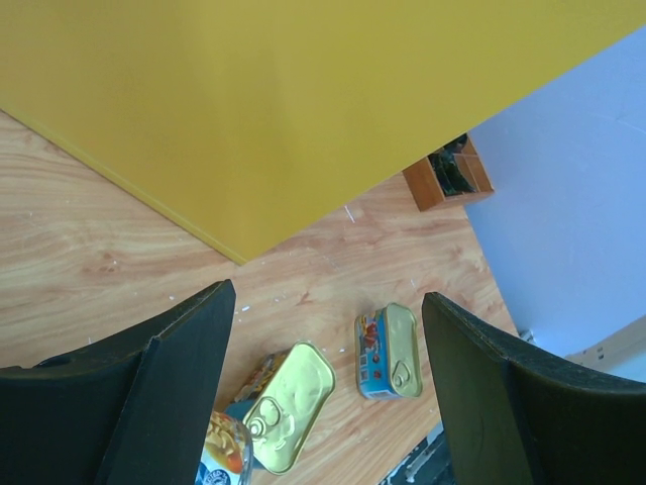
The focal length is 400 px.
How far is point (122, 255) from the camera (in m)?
0.309
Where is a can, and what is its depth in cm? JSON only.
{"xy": [389, 373], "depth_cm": 40.2}
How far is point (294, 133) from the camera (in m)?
0.249
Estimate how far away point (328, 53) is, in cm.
20.4
